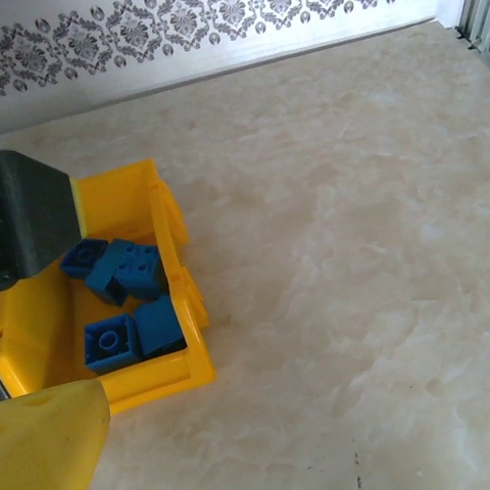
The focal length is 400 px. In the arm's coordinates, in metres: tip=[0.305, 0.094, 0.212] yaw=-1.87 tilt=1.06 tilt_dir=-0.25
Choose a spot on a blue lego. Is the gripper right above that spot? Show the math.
Blue lego: at (113, 347)
Going straight down, the gripper lands at: (336, 479)
Offset right in the picture ≈ -0.149 m
Offset up in the picture ≈ 0.079 m
Picture right, in the arm's axes = (cos(yaw), sin(yaw)) = (cos(-1.87), sin(-1.87)) = (-0.295, -0.956)
Picture up, in the arm's axes = (-sin(yaw), cos(yaw)) = (0.956, -0.295)
Move = offset right × picture right + offset up × picture up = -0.149 × (-0.295, -0.956) + 0.079 × (0.956, -0.295) = (0.119, 0.119) m
New position = tip + move = (0.305, 0.094) + (0.119, 0.119) = (0.424, 0.213) m
Distance to move = √(0.119² + 0.119²) = 0.168 m
Lined up (within 0.02 m)? 0.168 ≥ 0.02, so no
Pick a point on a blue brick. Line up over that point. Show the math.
Blue brick: at (80, 260)
Going straight down, the gripper lands at: (336, 479)
Offset right in the picture ≈ -0.210 m
Offset up in the picture ≈ 0.164 m
Picture right, in the arm's axes = (cos(yaw), sin(yaw)) = (cos(-1.87), sin(-1.87)) = (-0.295, -0.956)
Picture up, in the arm's axes = (-sin(yaw), cos(yaw)) = (0.956, -0.295)
Move = offset right × picture right + offset up × picture up = -0.210 × (-0.295, -0.956) + 0.164 × (0.956, -0.295) = (0.219, 0.152) m
New position = tip + move = (0.305, 0.094) + (0.219, 0.152) = (0.524, 0.246) m
Distance to move = √(0.219² + 0.152²) = 0.267 m
Lined up before moving (within 0.02 m)? 0.267 ≥ 0.02, so no
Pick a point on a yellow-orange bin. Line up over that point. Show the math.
Yellow-orange bin: at (43, 313)
Going straight down, the gripper lands at: (336, 479)
Offset right in the picture ≈ -0.211 m
Offset up in the picture ≈ 0.107 m
Picture right, in the arm's axes = (cos(yaw), sin(yaw)) = (cos(-1.87), sin(-1.87)) = (-0.295, -0.956)
Picture up, in the arm's axes = (-sin(yaw), cos(yaw)) = (0.956, -0.295)
Move = offset right × picture right + offset up × picture up = -0.211 × (-0.295, -0.956) + 0.107 × (0.956, -0.295) = (0.165, 0.170) m
New position = tip + move = (0.305, 0.094) + (0.165, 0.170) = (0.470, 0.264) m
Distance to move = √(0.165² + 0.170²) = 0.237 m
Lined up before moving (within 0.02 m)? 0.237 ≥ 0.02, so no
